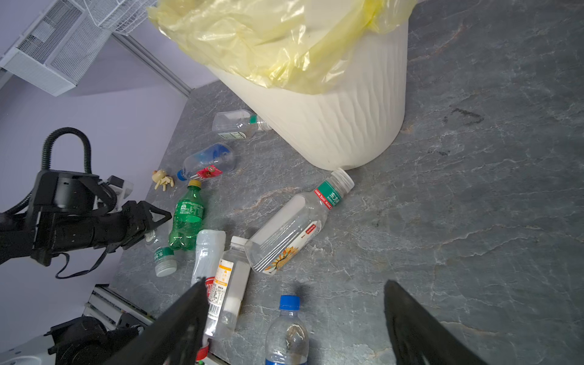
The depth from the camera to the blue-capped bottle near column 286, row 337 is 0.279 m.
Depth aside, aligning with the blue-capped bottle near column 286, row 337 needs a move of 0.010 m to the left and 0.223 m down.
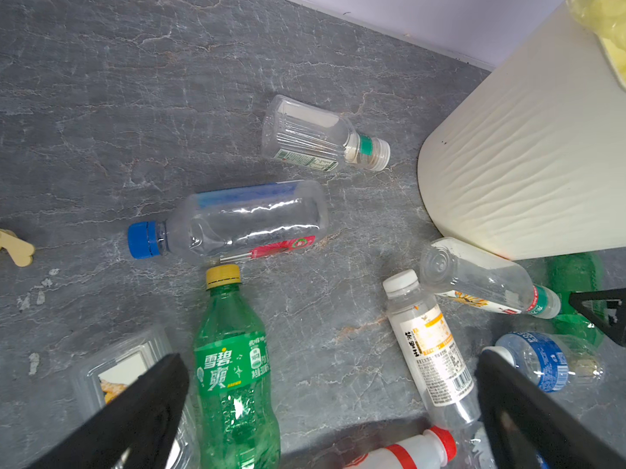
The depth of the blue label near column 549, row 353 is 0.346 m.
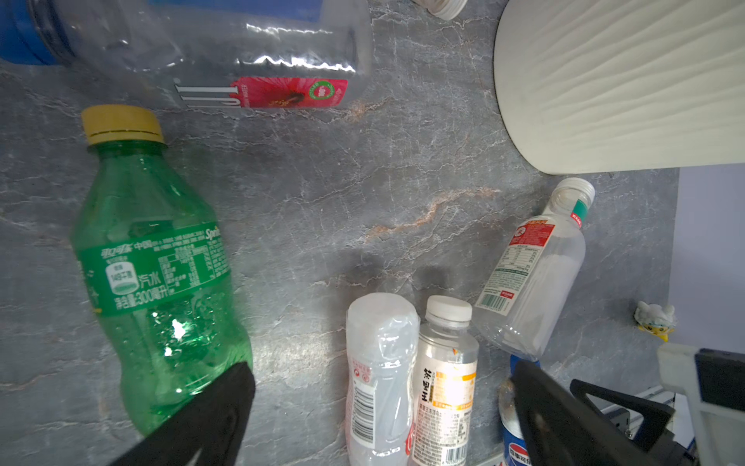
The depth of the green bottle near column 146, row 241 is 0.124 m.
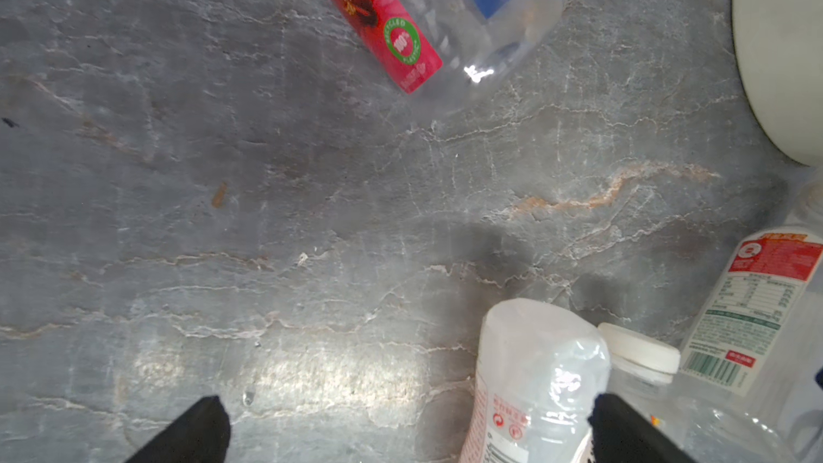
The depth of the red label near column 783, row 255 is 0.234 m.
